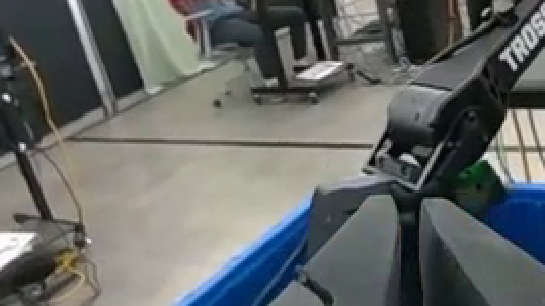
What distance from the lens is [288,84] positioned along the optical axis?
4645mm

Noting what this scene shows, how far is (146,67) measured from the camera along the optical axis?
5.536m

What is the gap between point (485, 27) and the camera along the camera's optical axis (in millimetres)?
497

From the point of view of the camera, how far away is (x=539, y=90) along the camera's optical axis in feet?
3.314

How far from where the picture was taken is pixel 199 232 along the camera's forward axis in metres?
3.174

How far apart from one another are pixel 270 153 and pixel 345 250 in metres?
3.763

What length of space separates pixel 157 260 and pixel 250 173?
31.74 inches

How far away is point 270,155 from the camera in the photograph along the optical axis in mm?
3811

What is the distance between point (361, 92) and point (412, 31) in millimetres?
544

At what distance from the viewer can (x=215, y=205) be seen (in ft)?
11.196

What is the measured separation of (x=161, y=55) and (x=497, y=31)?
5.225 meters

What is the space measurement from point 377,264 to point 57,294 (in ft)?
10.268

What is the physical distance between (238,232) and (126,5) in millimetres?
3003

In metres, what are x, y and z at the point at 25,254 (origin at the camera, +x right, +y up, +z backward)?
(-1.133, -0.463, -3.222)

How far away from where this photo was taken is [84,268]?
319.5 cm

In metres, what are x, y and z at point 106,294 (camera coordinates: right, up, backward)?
(-0.685, -0.588, -2.888)

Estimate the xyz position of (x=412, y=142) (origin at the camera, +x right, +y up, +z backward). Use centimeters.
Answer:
(10.1, 0.8, -46.7)

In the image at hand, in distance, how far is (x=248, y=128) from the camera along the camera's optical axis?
14.310 feet
